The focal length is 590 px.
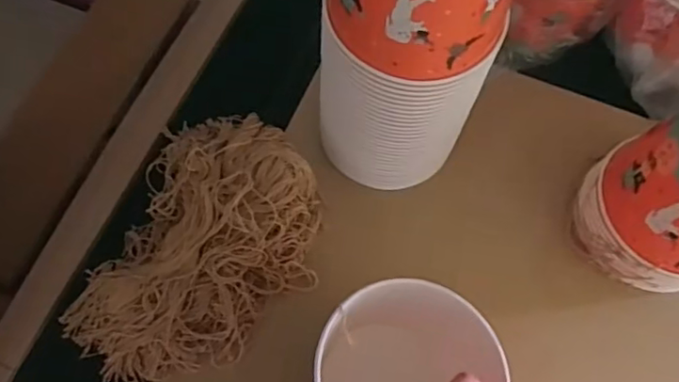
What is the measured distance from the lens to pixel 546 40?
736mm

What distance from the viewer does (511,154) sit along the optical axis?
862mm

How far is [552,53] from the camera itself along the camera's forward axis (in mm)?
743

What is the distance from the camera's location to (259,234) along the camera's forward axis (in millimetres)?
615

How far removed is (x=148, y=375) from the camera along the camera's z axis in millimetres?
611

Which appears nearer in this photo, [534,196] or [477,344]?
[477,344]

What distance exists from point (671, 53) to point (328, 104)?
41.5cm

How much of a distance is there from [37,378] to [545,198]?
27.64 inches

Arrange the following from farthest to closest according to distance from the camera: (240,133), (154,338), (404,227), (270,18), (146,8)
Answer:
(146,8) → (404,227) → (270,18) → (240,133) → (154,338)

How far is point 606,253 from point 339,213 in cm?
32.1

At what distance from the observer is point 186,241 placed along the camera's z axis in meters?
0.610

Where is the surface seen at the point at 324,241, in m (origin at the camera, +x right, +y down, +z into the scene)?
(-0.021, 0.068, 0.789)

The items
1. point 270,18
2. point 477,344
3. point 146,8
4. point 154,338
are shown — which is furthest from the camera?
point 146,8

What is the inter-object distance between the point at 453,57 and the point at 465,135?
0.386 metres

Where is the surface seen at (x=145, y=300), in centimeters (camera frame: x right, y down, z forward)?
(-20.1, 11.3, 59.6)

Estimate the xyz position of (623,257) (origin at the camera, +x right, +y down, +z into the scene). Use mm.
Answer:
(294, 69, 633)

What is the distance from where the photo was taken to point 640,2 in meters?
0.687

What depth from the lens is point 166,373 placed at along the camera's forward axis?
0.613 m

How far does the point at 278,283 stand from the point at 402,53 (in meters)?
0.295

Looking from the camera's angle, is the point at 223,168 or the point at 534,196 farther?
the point at 534,196

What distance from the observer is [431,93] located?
0.517 m

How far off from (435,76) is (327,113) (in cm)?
19.3

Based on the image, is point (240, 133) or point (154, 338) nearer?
point (154, 338)
